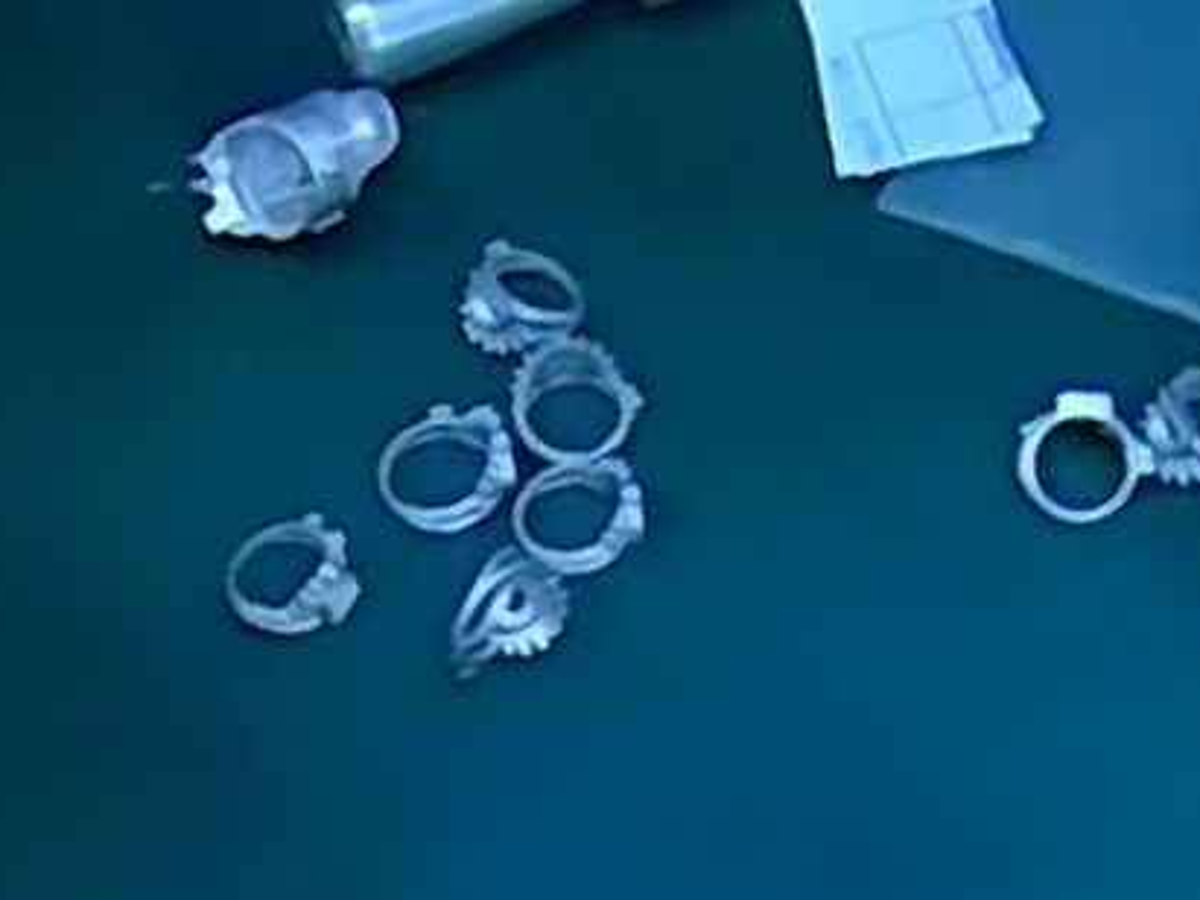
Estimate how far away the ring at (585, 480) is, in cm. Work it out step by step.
Edge pixels: (509, 518), (647, 518)
Actual span ~ 2.3 cm
Span in pixels = 647 - 509 = 138 px
Focal length ~ 2140 px
Depth = focal length * actual span / span in pixels = 2140 * 2.3 / 138 = 35.7 cm
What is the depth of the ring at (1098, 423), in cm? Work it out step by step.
Edge pixels: (1042, 411), (1117, 512)
Actual span ~ 2.1 cm
Span in pixels = sqrt((1117 - 1042)**2 + (512 - 411)**2) = 126 px
Depth = focal length * actual span / span in pixels = 2140 * 2.1 / 126 = 35.7 cm
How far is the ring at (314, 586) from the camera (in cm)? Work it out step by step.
Edge pixels: (224, 597), (349, 558)
Actual span ~ 2.2 cm
Span in pixels = sqrt((349 - 224)**2 + (597 - 558)**2) = 131 px
Depth = focal length * actual span / span in pixels = 2140 * 2.2 / 131 = 35.9 cm
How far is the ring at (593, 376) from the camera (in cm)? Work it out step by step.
Edge pixels: (509, 400), (644, 400)
Actual span ~ 2.4 cm
Span in pixels = 644 - 509 = 135 px
Depth = focal length * actual span / span in pixels = 2140 * 2.4 / 135 = 38.0 cm
